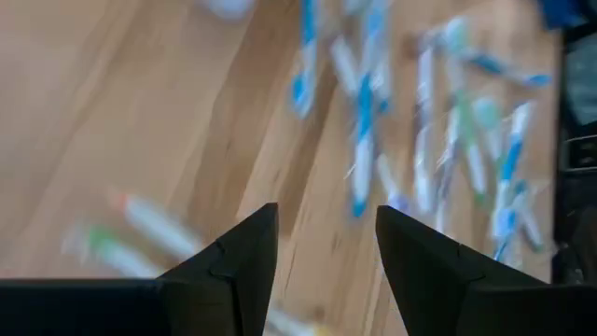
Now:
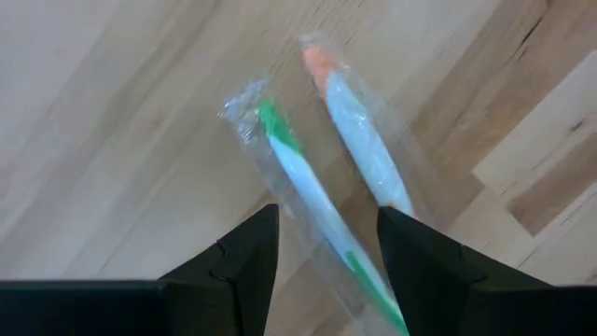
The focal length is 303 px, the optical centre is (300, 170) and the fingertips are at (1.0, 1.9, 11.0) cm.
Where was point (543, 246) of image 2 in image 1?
[297, 248]
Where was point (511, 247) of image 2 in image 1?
[281, 253]
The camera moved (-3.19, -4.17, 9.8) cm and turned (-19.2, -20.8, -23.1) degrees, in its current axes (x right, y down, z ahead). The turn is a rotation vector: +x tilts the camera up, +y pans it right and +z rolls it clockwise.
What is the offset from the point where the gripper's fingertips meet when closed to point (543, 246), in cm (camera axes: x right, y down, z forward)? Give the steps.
In image 1: (297, 248)
Lens distortion: small
Without the rotation = (297, 248) rotated by (19.2, 20.8, 23.1) degrees = (397, 163)
Disparity in x = 397 - 543 = -146 px
Pixels from centre = 397 - 300 = 97 px
Depth = (focal length * move right - pixels from centre * move ahead) / disparity = (303 * (-3.19) - 97 * 9.8) / (-146) = (-966.57 - 950.6) / (-146) = -1917.17 / (-146) = 13.1 cm
Right of the camera = (x - centre x) * depth / focal length = (543 - 300) * 13.1 / 303 = 10.5 cm
Down from the camera = (y - centre y) * depth / focal length = (246 - 170) * 13.1 / 303 = 3.3 cm
From the fingertips = (right, down, depth) - fingertips = (10.5, 3.3, 13.1) - (1.0, 1.9, 11.0) = (9.5, 1.4, 2.1) cm
Between the fingers? no
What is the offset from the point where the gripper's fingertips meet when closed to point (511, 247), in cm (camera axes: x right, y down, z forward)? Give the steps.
In image 1: (281, 253)
Lens distortion: small
Without the rotation = (281, 253) rotated by (19.2, 20.8, 23.1) degrees = (379, 160)
Disparity in x = 379 - 511 = -132 px
Pixels from centre = 379 - 300 = 79 px
Depth = (focal length * move right - pixels from centre * move ahead) / disparity = (303 * (-3.19) - 79 * 9.8) / (-132) = (-966.57 - 774.2) / (-132) = -1740.77 / (-132) = 13.2 cm
Right of the camera = (x - centre x) * depth / focal length = (511 - 300) * 13.2 / 303 = 9.2 cm
Down from the camera = (y - centre y) * depth / focal length = (247 - 170) * 13.2 / 303 = 3.4 cm
From the fingertips = (right, down, depth) - fingertips = (9.2, 3.4, 13.2) - (1.0, 1.9, 11.0) = (8.2, 1.5, 2.2) cm
Between the fingers? no
